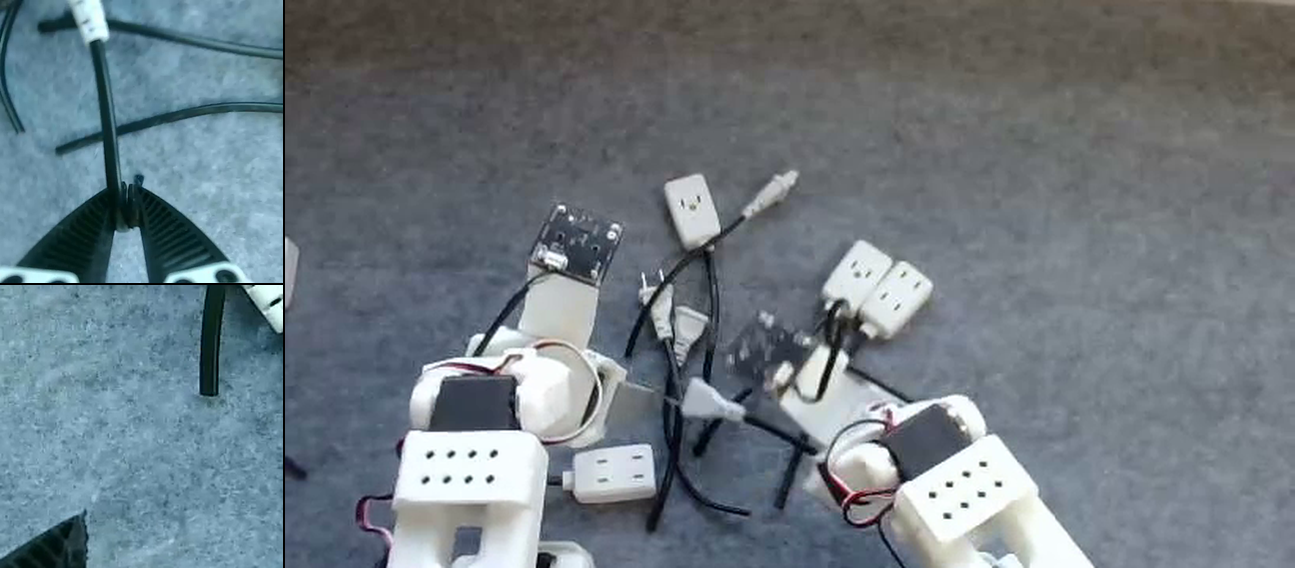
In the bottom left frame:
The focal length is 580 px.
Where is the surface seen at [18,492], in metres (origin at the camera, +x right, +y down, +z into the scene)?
(-0.037, 0.020, 0.174)

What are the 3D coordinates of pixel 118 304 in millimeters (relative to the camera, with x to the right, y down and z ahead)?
(-7, -35, 170)

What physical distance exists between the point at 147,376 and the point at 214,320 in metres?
0.03

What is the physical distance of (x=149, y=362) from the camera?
0.17 m

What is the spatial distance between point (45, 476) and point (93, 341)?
0.04 metres

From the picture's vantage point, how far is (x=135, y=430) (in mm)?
170

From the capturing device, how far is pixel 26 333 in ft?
0.57

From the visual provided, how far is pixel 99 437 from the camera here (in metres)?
0.17

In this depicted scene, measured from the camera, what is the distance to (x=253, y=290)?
0.16 m

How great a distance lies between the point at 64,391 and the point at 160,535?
0.05 meters

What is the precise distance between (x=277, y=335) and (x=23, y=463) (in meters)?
0.08

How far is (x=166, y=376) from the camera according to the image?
0.554 ft

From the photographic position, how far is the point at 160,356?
169 mm

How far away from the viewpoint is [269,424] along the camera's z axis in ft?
0.54

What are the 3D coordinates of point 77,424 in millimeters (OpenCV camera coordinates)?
(-19, -1, 172)

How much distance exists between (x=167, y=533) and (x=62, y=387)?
53 mm

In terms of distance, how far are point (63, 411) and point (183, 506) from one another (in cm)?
4.5

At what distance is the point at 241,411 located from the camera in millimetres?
166
